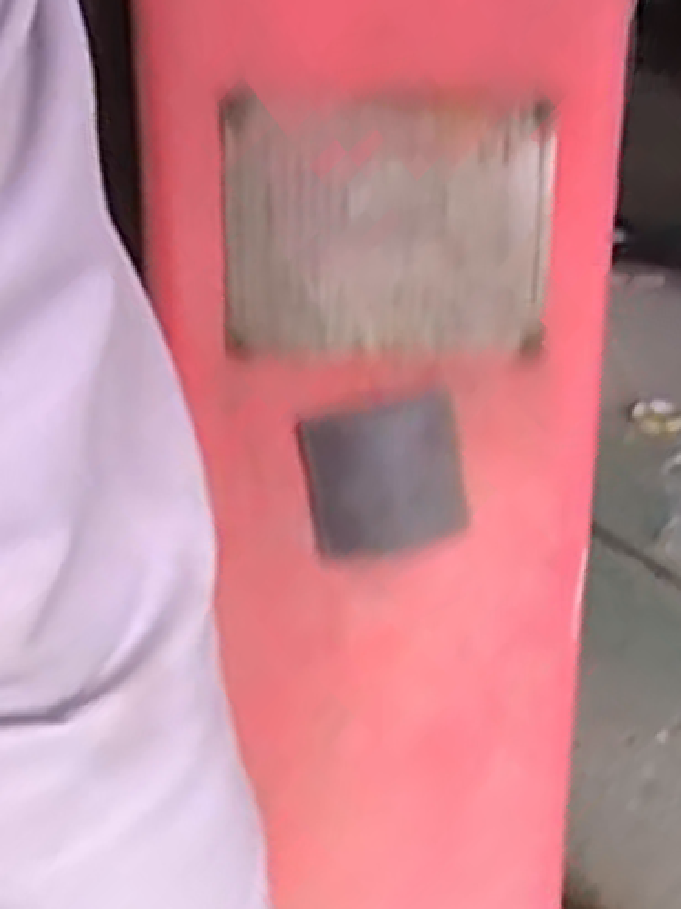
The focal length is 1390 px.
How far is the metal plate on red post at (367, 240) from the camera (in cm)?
51.0
